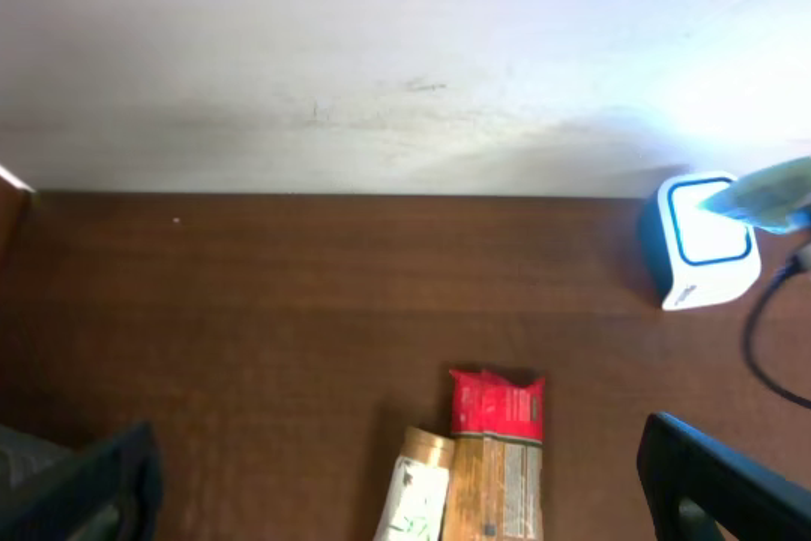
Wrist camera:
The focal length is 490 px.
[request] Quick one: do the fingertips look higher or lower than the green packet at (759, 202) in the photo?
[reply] Lower
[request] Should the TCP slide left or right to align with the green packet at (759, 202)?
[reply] Right
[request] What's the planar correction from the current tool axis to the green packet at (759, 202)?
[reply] Right 0.285 m / down 0.048 m
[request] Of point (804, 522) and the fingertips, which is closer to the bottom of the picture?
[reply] Point (804, 522)
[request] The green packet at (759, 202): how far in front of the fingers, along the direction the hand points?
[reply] Around 0.302 m
